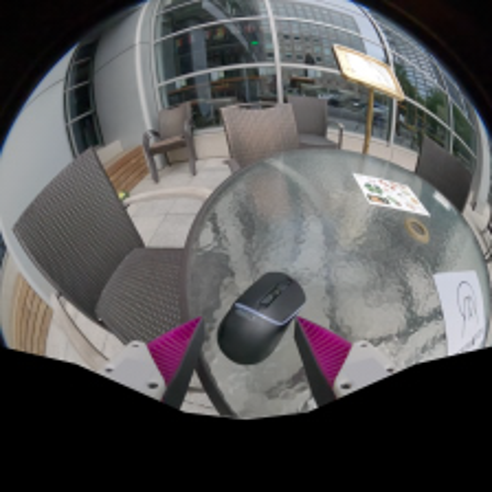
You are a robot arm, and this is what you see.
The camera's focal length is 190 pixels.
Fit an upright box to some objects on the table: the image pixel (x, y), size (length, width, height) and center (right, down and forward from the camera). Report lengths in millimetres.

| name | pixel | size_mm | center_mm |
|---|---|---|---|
| black computer mouse | [253, 326] | [110, 56, 41] | [18, 78, 195] |

